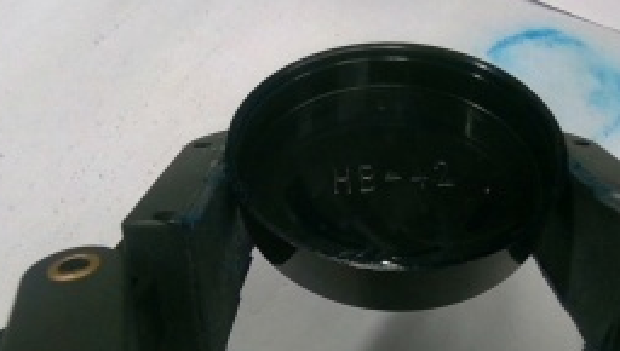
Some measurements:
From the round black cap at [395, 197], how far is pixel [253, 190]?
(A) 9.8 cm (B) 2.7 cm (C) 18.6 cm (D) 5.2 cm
B
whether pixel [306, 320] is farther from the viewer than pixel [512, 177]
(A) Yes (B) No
A
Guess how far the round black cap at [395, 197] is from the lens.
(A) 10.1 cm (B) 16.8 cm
A
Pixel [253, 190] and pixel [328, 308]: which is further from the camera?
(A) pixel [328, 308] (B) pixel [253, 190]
A
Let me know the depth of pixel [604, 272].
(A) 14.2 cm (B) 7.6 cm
B
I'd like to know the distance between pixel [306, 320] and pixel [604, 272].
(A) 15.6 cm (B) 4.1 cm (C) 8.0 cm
C
